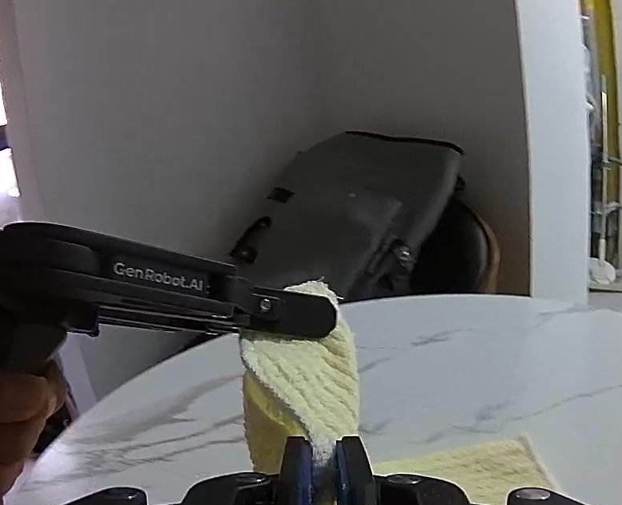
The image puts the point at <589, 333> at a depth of 489 millimeters.
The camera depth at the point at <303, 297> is 221 millimeters.
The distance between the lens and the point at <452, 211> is 953 millimeters.
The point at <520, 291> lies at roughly 989 millimeters from the camera.
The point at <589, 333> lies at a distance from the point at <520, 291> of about 512 millimeters.
